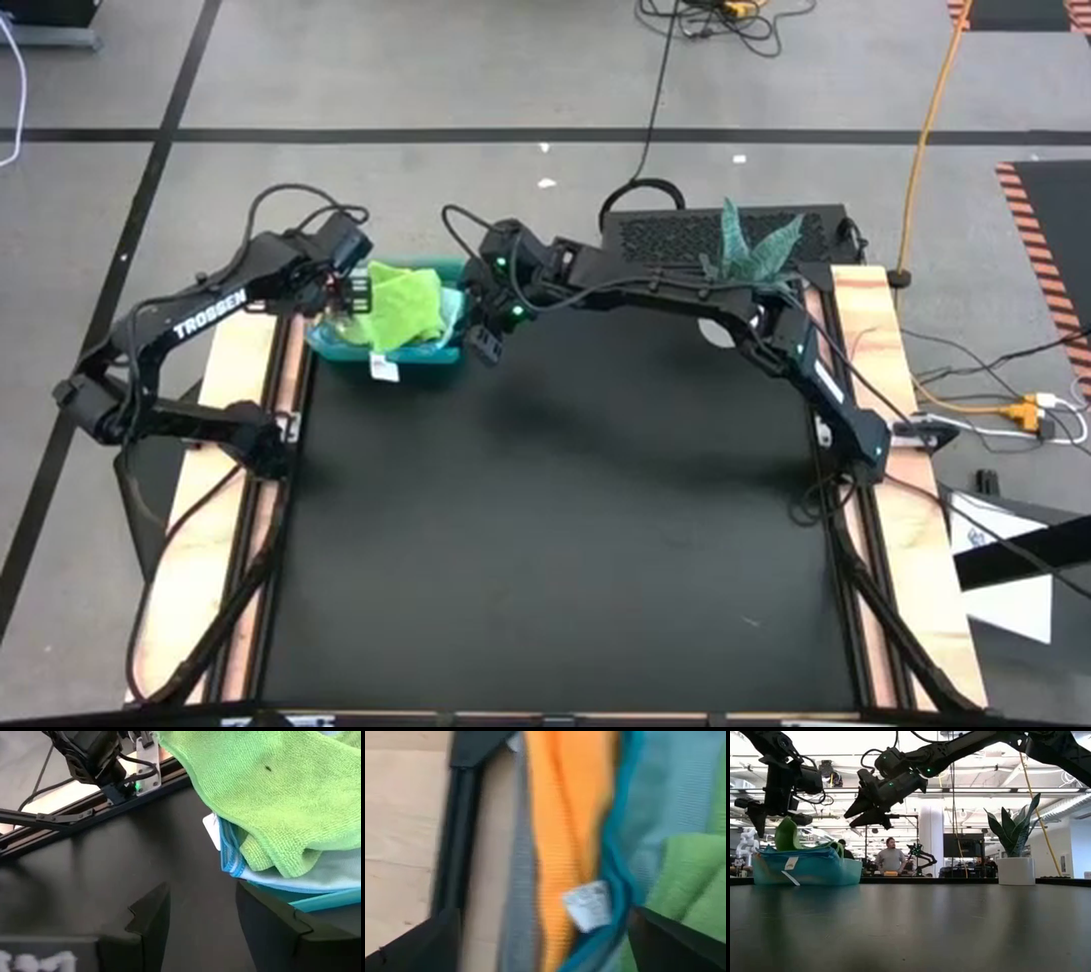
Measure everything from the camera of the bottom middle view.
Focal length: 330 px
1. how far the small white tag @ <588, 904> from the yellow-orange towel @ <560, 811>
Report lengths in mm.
43
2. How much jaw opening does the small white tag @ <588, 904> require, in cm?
2.1
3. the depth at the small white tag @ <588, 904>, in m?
0.143
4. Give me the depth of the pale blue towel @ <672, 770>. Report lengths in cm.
16.9
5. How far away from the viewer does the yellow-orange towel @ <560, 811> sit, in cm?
14.9
